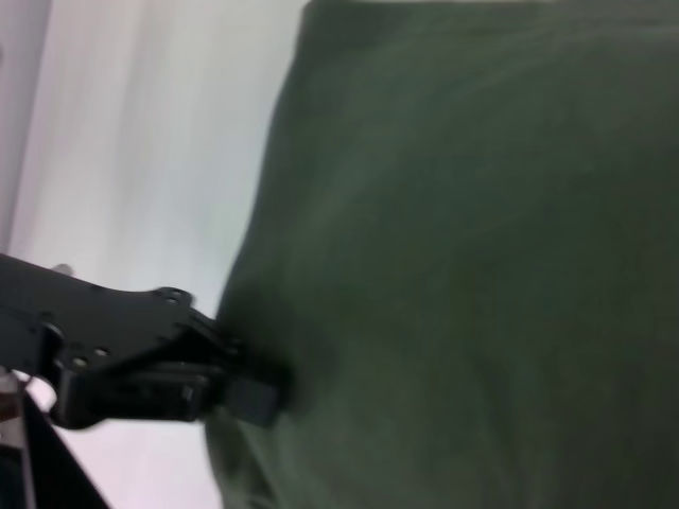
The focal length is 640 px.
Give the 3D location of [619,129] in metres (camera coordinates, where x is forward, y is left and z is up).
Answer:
(0.207, -0.087, 0.041)

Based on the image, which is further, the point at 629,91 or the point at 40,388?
the point at 40,388

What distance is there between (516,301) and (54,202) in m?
0.500

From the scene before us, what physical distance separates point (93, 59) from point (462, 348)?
46.1cm

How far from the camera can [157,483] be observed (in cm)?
40.2

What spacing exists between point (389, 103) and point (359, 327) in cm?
9.8

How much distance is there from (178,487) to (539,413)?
24.6 cm

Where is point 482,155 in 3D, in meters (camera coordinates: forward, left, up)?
(0.241, -0.051, 0.038)

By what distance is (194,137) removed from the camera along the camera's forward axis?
41.0 cm

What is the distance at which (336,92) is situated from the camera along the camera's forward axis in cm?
30.7

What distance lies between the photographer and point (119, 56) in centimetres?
52.0

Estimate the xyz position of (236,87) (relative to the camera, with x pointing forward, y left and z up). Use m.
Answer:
(0.379, 0.064, 0.100)

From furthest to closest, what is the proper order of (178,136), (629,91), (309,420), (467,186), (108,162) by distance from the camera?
(108,162) > (178,136) > (309,420) > (467,186) > (629,91)

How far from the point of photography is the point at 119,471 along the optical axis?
0.441m

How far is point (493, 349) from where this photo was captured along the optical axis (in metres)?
0.233

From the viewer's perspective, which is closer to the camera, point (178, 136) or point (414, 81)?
point (414, 81)

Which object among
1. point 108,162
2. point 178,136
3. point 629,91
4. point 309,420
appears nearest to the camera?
point 629,91

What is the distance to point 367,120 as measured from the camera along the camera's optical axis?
290 millimetres

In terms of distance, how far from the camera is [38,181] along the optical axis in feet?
2.109

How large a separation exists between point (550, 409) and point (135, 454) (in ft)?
0.998

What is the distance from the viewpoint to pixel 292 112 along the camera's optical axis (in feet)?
1.076

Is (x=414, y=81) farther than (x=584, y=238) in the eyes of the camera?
Yes

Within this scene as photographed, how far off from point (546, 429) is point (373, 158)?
0.131 metres
